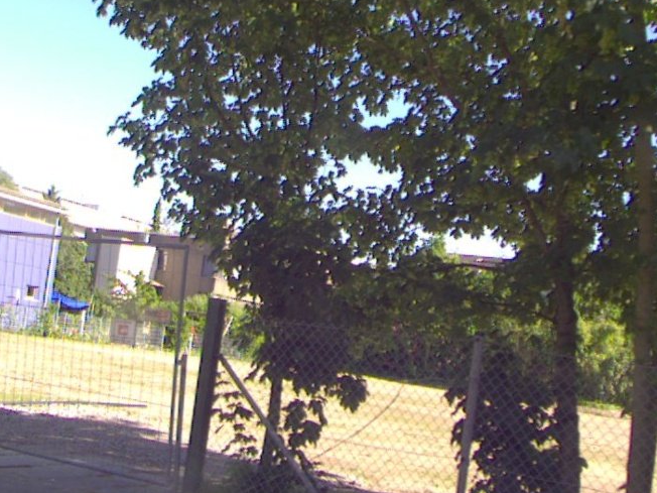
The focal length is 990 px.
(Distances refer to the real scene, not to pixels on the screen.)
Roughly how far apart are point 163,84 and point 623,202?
4287 millimetres

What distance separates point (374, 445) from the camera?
1614cm

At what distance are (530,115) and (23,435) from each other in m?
7.51

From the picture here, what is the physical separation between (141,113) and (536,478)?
4.23 meters

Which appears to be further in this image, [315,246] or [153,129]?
[153,129]

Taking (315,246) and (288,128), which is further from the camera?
(288,128)

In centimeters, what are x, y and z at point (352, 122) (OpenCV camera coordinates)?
(20, -108, 925)

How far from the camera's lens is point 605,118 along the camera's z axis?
6.02 meters

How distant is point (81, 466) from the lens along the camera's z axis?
372 inches

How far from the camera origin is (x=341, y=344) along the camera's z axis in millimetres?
7597

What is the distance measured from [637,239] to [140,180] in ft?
13.2

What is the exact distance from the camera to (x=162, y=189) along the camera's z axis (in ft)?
26.2

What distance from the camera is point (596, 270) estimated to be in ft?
22.5

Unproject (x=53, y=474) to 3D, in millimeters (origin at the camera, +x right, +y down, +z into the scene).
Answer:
(-2497, 1984, 8748)

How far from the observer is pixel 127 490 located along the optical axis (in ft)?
27.6

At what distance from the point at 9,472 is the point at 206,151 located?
320cm

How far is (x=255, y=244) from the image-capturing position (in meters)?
8.12

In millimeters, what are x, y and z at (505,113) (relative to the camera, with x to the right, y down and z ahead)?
(1081, -779, 6343)

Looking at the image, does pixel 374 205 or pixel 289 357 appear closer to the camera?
pixel 289 357

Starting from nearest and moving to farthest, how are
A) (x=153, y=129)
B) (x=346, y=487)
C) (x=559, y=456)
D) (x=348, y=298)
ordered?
(x=559, y=456) → (x=348, y=298) → (x=153, y=129) → (x=346, y=487)

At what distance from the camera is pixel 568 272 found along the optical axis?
736 centimetres

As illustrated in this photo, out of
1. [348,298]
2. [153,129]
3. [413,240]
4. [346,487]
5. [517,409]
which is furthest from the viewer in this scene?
[346,487]

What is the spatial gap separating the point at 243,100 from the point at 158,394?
1110 cm
